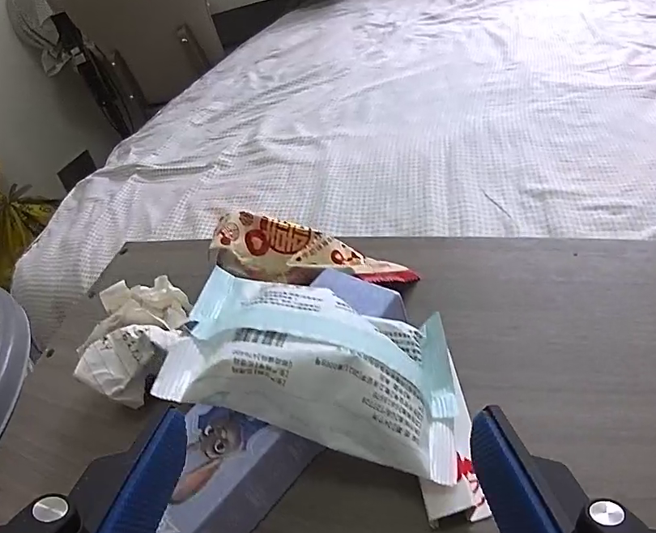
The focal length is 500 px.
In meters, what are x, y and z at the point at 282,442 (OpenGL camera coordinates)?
(-0.017, -0.067, -0.180)

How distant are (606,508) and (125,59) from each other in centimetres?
151.4

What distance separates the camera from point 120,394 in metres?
0.228

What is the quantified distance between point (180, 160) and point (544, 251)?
1.919ft

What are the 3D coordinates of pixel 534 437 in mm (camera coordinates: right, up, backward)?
(83, -68, -180)

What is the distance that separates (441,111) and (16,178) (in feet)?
4.618

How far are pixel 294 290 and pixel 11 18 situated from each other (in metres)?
1.707

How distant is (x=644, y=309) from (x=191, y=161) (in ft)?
2.050

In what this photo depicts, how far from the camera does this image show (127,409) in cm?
24.9

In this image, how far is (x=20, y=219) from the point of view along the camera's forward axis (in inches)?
48.79

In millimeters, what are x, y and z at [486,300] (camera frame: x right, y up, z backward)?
(80, -17, -242)

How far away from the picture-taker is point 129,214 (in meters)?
0.625

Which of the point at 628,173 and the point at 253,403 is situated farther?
the point at 628,173

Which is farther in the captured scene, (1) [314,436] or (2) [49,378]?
(2) [49,378]

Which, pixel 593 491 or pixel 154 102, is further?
pixel 154 102

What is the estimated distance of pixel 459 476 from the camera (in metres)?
0.161

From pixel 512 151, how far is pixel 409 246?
11.44 inches

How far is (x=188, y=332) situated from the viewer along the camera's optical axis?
0.177m

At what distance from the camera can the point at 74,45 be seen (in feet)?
4.288

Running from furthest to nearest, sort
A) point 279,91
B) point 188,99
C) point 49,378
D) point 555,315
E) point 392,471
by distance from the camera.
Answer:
1. point 188,99
2. point 279,91
3. point 49,378
4. point 555,315
5. point 392,471

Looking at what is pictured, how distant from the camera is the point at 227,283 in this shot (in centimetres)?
20.8

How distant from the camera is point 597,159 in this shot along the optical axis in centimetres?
46.1

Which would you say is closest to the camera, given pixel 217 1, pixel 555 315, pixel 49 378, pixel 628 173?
pixel 555 315
